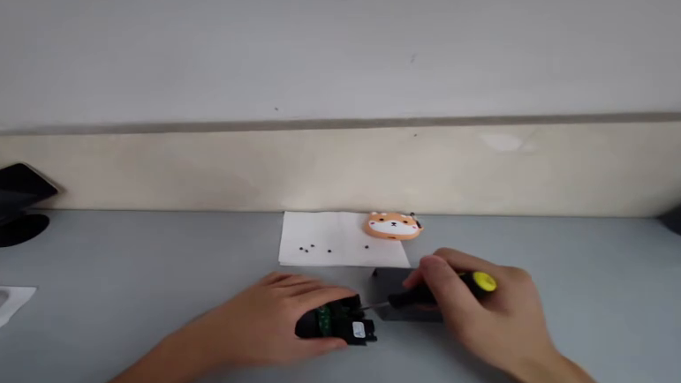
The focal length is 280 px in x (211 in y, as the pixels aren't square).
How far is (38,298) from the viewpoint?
0.253 meters

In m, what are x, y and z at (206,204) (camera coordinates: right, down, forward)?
(-0.213, 0.025, 0.403)

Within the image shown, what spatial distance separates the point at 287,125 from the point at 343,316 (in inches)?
11.40

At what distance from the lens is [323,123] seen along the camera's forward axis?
332mm

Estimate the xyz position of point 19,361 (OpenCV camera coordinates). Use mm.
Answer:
(-337, 239, 196)

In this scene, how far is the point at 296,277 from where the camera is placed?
285mm

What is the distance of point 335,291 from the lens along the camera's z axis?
27.4cm

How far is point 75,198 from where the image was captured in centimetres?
35.9

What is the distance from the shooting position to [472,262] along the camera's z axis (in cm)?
22.1

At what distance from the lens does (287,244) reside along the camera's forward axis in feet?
1.232

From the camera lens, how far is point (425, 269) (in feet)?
0.692

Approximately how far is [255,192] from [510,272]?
12.08 inches

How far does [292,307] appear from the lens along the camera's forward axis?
23.3 cm

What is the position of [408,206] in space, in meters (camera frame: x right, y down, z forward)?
(0.094, 0.032, 0.444)
